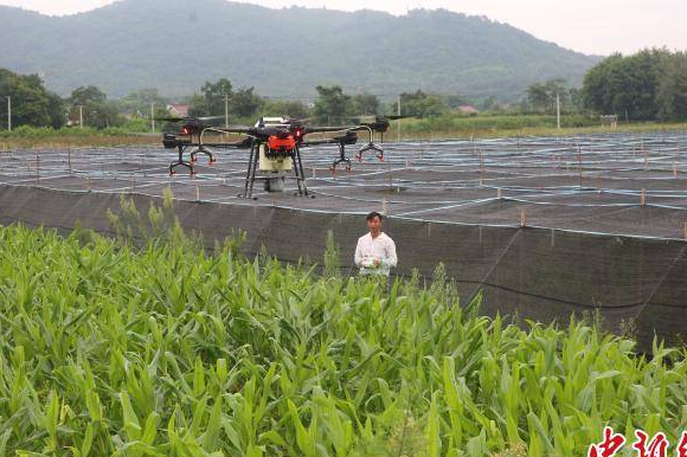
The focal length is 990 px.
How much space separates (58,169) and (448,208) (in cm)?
2209

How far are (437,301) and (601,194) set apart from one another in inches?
377

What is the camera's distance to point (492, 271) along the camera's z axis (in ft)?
35.5

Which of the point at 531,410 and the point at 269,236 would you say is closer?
the point at 531,410

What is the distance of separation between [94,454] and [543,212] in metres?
9.80

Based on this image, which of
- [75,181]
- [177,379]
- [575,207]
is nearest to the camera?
[177,379]

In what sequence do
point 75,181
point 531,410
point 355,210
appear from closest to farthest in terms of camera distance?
1. point 531,410
2. point 355,210
3. point 75,181

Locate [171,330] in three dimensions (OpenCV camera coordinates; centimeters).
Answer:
(-106, 63, 605)

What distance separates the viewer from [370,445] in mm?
3265

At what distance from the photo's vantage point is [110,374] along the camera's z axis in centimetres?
536

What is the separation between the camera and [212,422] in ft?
14.8

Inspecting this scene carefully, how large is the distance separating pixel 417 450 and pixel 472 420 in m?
1.44

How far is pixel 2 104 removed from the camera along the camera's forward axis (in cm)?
7523

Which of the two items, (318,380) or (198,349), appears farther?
(198,349)

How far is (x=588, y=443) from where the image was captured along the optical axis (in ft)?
13.9

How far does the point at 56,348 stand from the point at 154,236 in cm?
880

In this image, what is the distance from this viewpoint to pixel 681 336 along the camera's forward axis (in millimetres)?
8769

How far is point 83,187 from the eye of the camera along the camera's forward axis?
927 inches

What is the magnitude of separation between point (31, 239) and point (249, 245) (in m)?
4.52

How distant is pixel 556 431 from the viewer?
4.21m

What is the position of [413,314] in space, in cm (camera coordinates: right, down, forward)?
(45, 55, 628)

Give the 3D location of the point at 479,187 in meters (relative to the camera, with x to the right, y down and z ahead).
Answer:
(2.69, -0.81, 19.63)
